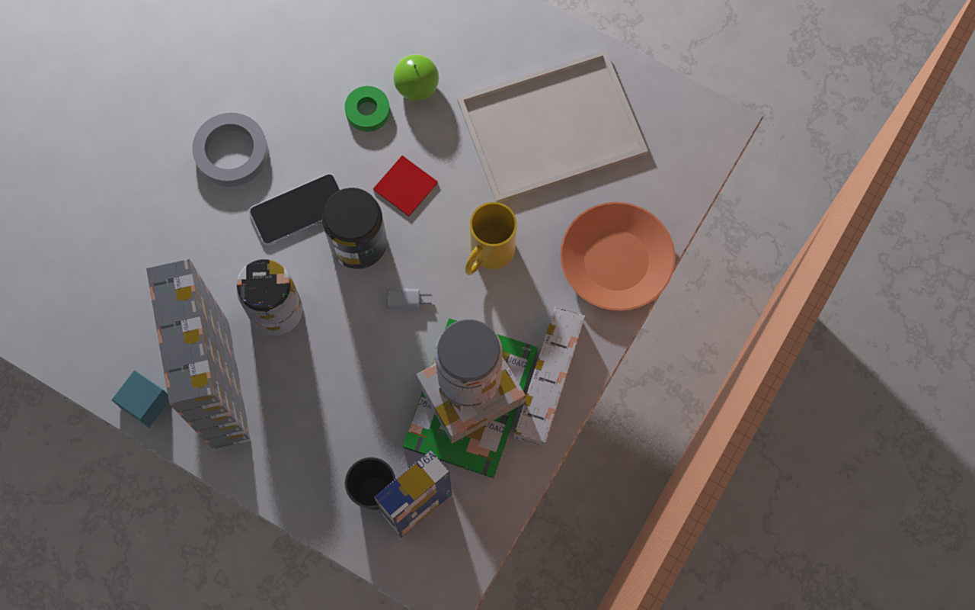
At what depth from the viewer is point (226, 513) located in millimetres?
2580

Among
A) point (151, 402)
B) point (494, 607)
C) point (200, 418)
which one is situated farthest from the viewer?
point (494, 607)

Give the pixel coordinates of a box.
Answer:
(549, 377)

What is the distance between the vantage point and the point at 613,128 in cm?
214.0

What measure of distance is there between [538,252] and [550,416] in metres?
0.266

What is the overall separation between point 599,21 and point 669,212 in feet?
2.995

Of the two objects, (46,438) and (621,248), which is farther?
(46,438)

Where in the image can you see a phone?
(293,210)

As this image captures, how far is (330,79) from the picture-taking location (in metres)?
2.166

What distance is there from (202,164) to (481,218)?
0.440 m

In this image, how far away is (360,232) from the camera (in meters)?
1.955

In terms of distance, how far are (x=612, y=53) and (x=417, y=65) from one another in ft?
1.048

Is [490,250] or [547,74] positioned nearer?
[490,250]

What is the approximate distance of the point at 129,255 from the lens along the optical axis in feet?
6.816

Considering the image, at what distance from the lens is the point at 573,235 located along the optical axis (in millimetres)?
2071

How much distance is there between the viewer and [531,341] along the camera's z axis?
6.692 feet

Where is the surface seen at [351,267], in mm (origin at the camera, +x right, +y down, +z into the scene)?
(-205, -57, 2061)

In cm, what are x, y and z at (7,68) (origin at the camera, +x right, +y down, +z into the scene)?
(-76.3, -37.6, 217.0)

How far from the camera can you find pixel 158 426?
199.9 centimetres
